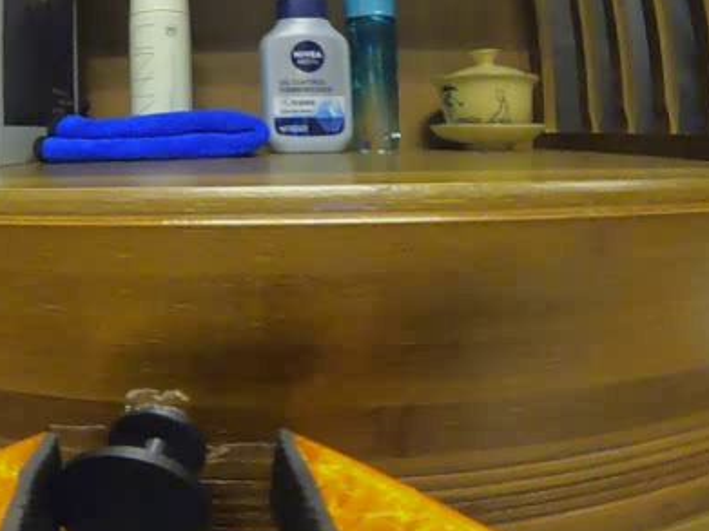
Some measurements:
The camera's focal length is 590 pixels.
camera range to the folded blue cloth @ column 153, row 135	32.5 centimeters
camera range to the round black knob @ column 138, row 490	12.5 centimeters
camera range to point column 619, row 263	17.4 centimeters
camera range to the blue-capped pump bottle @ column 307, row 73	37.3 centimeters
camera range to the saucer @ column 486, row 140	41.9 centimeters
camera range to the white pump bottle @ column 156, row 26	35.8 centimeters
